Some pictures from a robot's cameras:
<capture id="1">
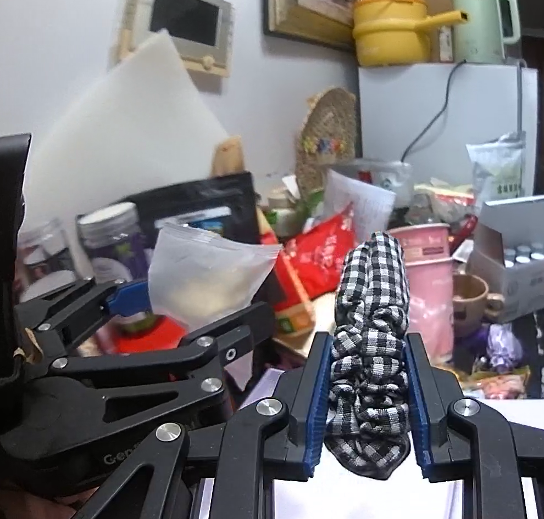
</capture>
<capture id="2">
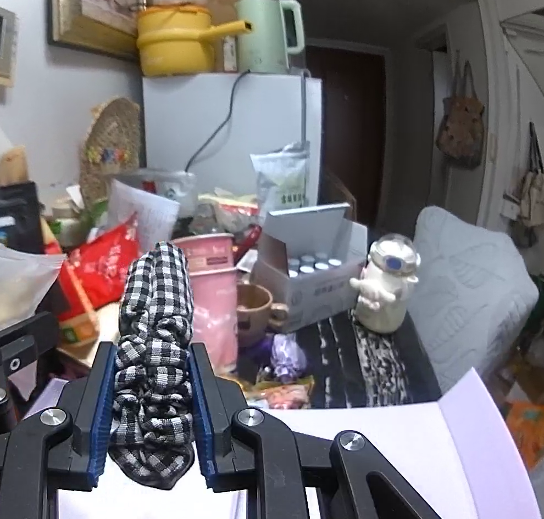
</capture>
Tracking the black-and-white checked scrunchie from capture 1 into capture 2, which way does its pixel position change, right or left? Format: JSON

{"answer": "left"}

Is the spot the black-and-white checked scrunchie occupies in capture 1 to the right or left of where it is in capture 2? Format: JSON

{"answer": "right"}

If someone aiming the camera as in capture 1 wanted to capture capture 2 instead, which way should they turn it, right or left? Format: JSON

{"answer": "right"}

